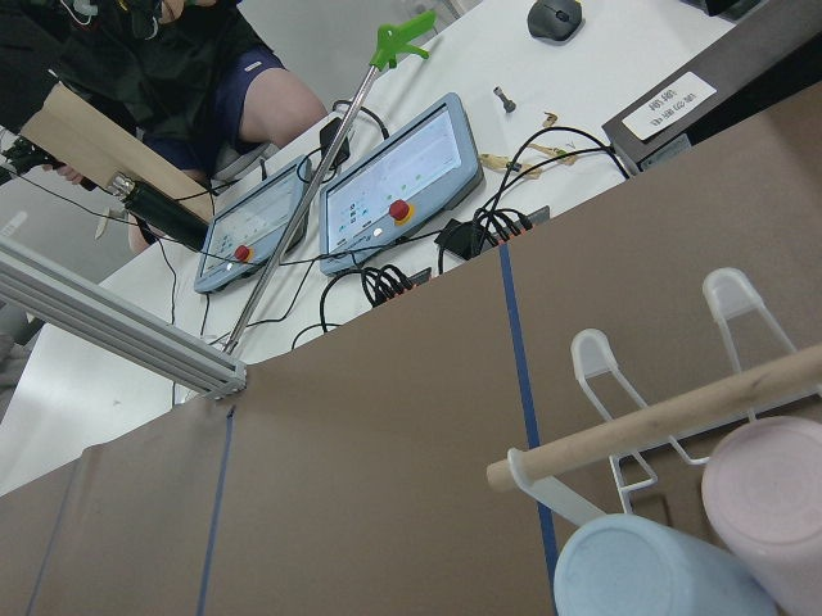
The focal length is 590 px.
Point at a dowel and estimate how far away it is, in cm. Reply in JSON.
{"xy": [760, 385], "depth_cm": 22.2}
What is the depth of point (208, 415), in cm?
77.9
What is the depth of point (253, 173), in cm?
134.2
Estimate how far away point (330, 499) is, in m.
0.573
